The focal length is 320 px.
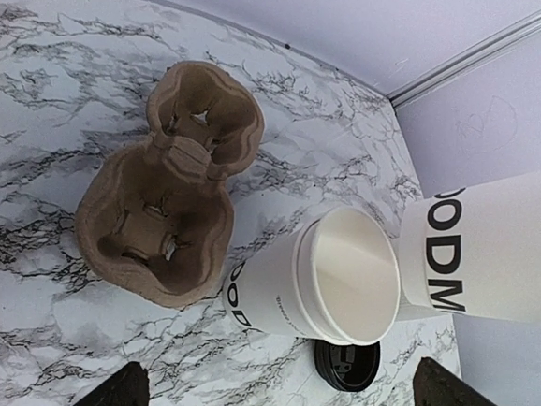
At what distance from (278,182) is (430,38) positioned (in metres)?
0.467

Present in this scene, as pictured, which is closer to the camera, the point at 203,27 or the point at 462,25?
the point at 203,27

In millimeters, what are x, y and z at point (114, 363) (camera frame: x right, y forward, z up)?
(-113, 187, -113)

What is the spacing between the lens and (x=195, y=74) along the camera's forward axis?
272 millimetres

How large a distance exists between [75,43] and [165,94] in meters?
0.128

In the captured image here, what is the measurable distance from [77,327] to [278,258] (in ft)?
0.493

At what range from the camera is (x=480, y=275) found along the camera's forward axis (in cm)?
11.3

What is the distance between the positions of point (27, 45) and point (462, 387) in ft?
1.231

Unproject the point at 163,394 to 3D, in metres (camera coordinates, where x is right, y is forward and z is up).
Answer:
(-0.082, 0.199, -0.143)

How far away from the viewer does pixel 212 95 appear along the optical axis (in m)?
0.288

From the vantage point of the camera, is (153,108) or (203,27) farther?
(203,27)

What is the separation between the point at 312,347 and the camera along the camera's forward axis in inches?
11.76

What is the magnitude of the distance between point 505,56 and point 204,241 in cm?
71.4

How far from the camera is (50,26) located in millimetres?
232

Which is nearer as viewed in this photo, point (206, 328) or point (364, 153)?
point (206, 328)

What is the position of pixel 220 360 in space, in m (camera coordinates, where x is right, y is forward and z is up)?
(-0.042, 0.237, -0.130)

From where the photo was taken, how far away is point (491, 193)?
121mm

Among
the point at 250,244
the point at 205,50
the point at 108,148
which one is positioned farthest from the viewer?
the point at 205,50

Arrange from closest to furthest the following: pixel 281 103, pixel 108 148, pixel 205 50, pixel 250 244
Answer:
pixel 108 148 → pixel 250 244 → pixel 205 50 → pixel 281 103

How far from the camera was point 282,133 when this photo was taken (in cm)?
38.4

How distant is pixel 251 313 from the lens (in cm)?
22.0

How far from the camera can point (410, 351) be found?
0.403 m

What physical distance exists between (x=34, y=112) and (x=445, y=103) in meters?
0.745
